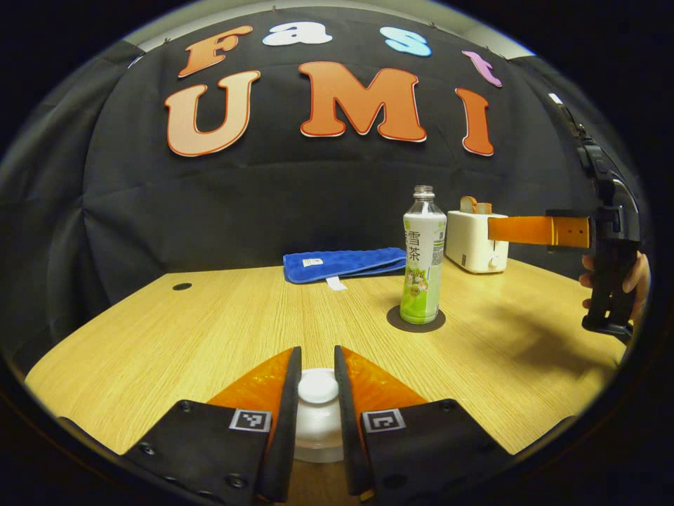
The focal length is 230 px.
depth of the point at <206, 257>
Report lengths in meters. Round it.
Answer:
0.62
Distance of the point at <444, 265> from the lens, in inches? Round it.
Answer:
23
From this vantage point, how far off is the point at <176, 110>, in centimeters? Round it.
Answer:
41
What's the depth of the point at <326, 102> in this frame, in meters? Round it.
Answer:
0.49
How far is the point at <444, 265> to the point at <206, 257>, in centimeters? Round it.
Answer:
71
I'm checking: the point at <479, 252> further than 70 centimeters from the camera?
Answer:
no
